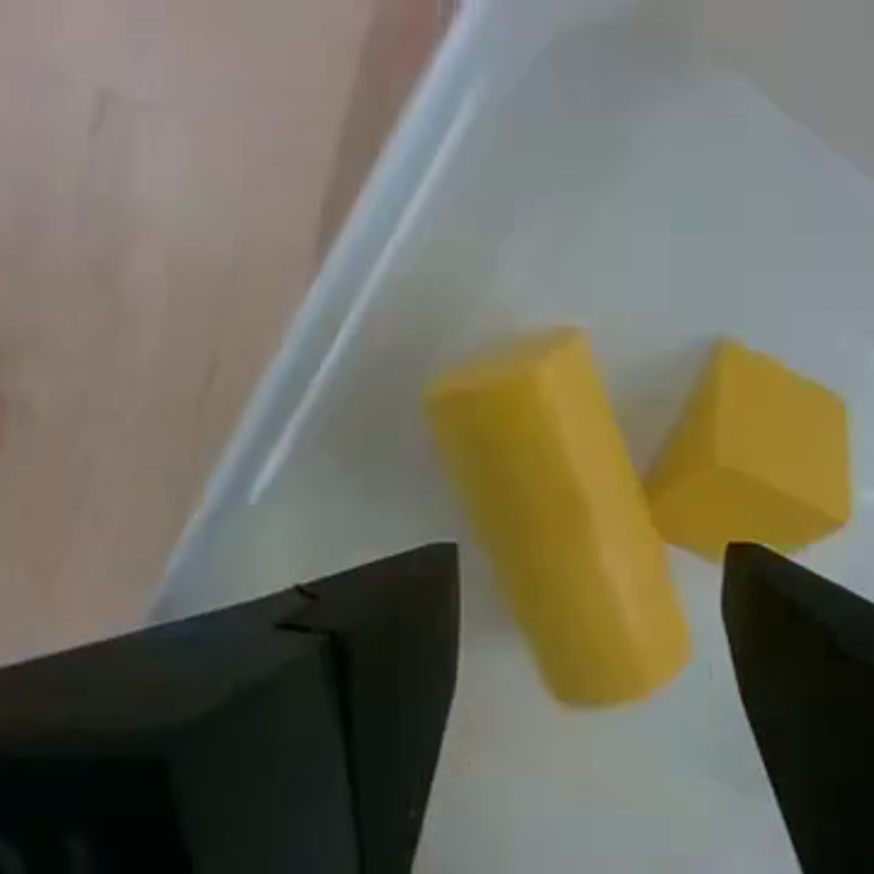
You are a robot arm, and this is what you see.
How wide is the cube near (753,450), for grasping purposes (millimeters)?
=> Approximately 38 mm.
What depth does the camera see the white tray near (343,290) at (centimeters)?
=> About 15.3 cm from the camera.
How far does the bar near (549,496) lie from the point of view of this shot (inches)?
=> 5.2 in from the camera.
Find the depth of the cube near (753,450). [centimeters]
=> 15.0 cm, roughly.
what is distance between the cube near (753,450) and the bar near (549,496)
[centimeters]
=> 4.4 cm
